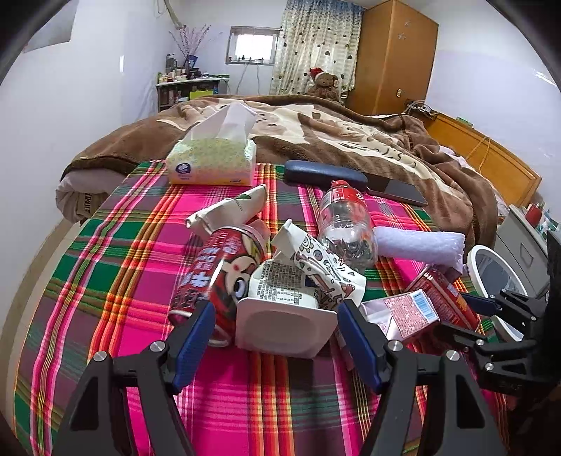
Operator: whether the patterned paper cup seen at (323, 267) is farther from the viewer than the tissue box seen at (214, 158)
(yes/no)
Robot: no
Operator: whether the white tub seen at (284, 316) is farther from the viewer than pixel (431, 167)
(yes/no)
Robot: no
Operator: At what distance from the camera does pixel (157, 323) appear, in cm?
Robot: The depth is 15.0 centimeters.
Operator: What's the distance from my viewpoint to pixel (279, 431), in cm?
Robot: 10.6 centimeters from the camera.
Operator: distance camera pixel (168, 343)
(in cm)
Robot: That's 7.4 centimeters.
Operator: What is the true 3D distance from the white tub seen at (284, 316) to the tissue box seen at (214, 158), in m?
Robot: Somewhere around 0.252 meters.
